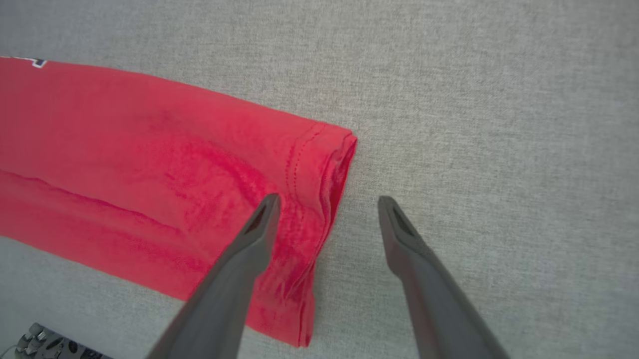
Operator: Estimate the real-world distance between the point at 246,165 and the point at 183,157.
Robot: Roughly 1.7 in.
Operator: Estimate the real-world distance between the point at 585,42 and the point at 402,137.
Robot: Roughly 4.2 in.
Operator: Estimate the real-world distance between the point at 193,334 and the point at 464,268.
Robot: Roughly 4.9 in.
Operator: what depth is the point at 585,42 at
Robot: Roughly 4.6 in.
Operator: Guess how far the point at 193,334 is from the lens.
Robot: Roughly 2.1 in.
Operator: Looking at this photo, what's the depth of the point at 183,157?
Robot: Roughly 5.8 in.
Operator: Checking: how far is the point at 211,101 from my camera right now?
Robot: Roughly 5.3 in.
Operator: Where along the depth axis is the point at 402,137, counting from the camera?
Robot: Roughly 5.1 in.
